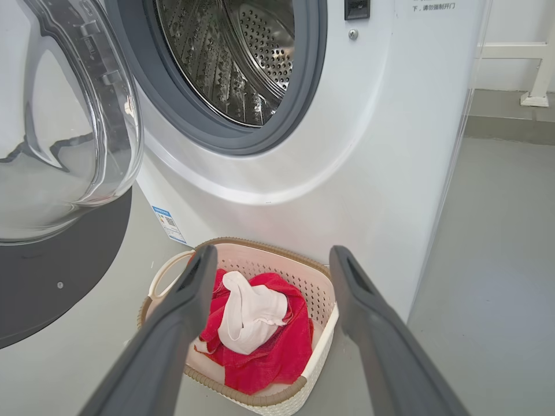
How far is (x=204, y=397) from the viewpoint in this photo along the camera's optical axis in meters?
0.46

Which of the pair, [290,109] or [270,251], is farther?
[270,251]

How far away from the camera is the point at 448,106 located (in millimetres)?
257

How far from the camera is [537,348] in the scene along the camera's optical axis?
1.474 feet

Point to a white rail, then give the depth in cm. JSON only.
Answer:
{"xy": [541, 52], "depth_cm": 90.5}

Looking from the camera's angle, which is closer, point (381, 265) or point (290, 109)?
point (290, 109)

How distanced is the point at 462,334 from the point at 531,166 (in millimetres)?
629

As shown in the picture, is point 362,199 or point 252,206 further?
point 252,206

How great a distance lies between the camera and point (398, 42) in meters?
0.25

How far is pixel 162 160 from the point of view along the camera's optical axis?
54.7cm

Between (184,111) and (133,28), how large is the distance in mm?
137

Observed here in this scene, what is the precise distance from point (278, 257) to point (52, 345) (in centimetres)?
56.9

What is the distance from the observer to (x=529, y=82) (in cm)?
101.0

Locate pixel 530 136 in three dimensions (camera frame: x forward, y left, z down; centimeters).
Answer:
(91.7, -78.6, -22.2)

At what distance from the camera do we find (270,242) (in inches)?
20.39

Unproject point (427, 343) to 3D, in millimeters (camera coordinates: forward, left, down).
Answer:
(480, -257, 233)

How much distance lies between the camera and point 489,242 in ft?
2.10

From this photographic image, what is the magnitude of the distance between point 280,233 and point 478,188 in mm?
624

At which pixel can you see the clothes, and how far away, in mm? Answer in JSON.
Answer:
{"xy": [252, 323], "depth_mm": 418}
